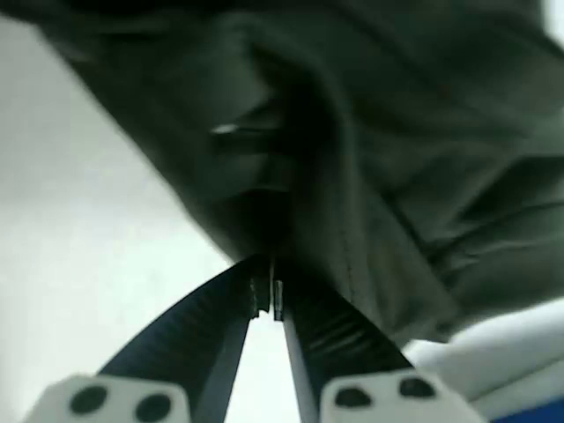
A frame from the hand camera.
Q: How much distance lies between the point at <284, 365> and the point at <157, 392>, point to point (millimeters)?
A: 104mm.
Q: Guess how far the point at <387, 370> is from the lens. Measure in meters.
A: 0.083m.
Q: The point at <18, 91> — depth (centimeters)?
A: 12.3cm.
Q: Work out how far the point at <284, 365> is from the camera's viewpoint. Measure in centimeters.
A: 16.8cm.
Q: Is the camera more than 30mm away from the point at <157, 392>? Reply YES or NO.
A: YES.
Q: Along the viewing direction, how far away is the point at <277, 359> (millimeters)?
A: 167mm.
